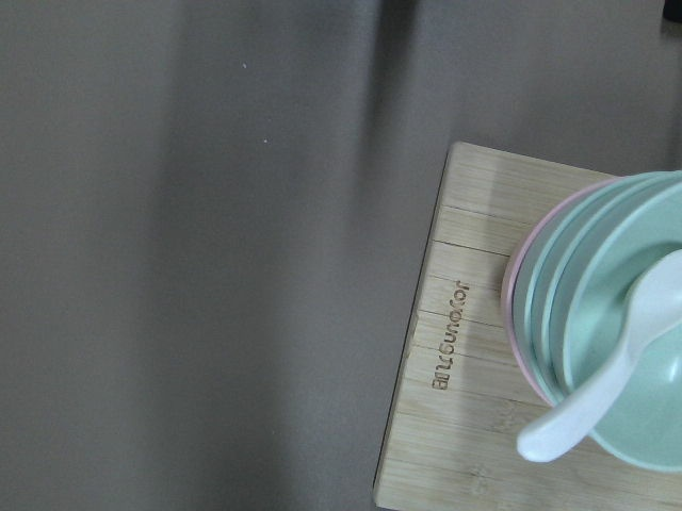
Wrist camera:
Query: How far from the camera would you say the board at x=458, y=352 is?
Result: 0.313 metres
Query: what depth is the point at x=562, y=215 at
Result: 0.233 metres
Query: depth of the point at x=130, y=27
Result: 0.314 metres
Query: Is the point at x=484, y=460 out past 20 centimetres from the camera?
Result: yes
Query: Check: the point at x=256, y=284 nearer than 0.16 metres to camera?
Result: no
